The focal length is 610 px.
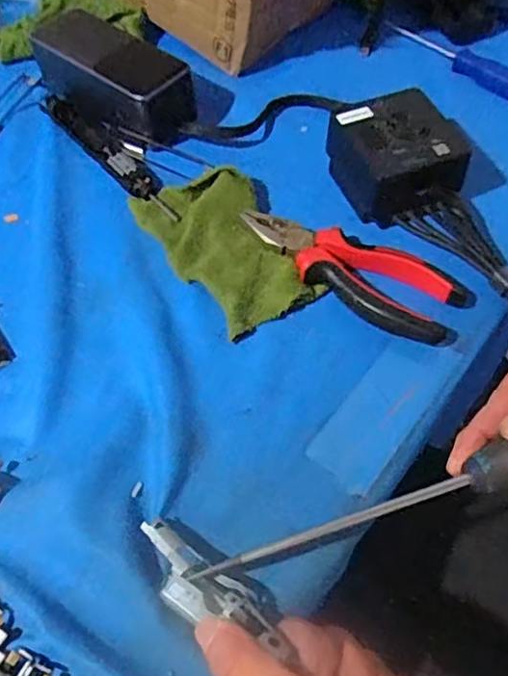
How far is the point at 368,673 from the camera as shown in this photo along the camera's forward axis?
26.3 cm

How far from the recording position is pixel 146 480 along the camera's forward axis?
33.8 cm

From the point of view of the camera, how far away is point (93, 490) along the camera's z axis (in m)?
0.333

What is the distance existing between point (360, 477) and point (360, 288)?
0.399 ft

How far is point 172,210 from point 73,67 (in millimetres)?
140

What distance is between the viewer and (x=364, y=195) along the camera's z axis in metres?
0.433

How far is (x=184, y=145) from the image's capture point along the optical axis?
1.580 feet

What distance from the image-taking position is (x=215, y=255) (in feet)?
1.337

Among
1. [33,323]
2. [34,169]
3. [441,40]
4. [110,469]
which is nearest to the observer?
[110,469]

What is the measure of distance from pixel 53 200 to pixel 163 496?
246 millimetres

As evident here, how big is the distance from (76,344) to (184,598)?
175mm

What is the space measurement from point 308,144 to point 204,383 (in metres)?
0.228

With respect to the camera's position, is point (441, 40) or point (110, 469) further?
point (441, 40)

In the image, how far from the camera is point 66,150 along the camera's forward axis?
0.485 meters

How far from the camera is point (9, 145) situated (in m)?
0.495

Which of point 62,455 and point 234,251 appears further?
point 234,251

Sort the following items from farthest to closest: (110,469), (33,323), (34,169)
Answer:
(34,169)
(33,323)
(110,469)

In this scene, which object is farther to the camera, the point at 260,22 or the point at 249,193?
the point at 260,22

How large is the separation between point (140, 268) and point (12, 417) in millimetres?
127

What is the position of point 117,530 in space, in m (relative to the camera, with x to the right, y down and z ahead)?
(-0.070, 0.099, 0.317)

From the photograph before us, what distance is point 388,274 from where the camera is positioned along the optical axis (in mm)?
407

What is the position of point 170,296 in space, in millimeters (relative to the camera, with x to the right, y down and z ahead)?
(-54, -27, 406)

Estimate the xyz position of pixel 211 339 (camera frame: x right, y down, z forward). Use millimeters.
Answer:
(-26, 1, 386)
